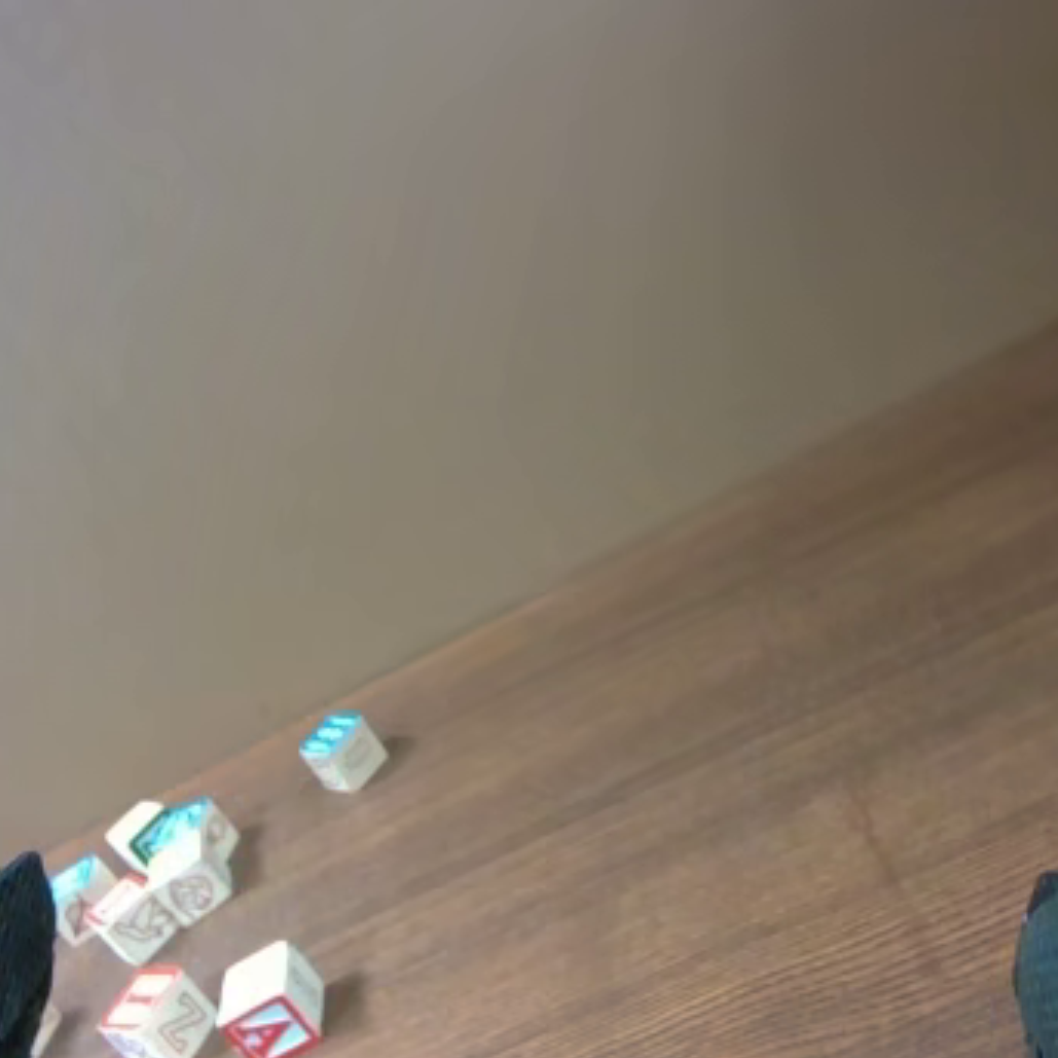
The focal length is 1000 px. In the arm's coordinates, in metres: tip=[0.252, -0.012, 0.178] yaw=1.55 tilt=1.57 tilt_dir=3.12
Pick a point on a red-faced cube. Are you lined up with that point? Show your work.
Red-faced cube: pixel (276, 991)
Spot straight below the gripper: below the picture
Gap right in the picture ≈ -0.198 m
Gap up in the picture ≈ 0.202 m
Picture right, in the arm's axes = (cos(yaw), sin(yaw)) = (cos(1.55), sin(1.55)) = (0.021, 1.000)
Picture up, in the arm's axes = (-sin(yaw), cos(yaw)) = (-1.000, 0.021)
Move = gap right × picture right + gap up × picture up = -0.198 × (0.021, 1.000) + 0.202 × (-1.000, 0.021) = (-0.206, -0.194) m
New position = tip + move = (0.252, -0.012) + (-0.206, -0.194) = (0.046, -0.206) m
Distance to move = √((-0.206)² + (-0.194)²) = 0.283 m
Lined up (within 0.02 m)? 0.283 ≥ 0.02, so no
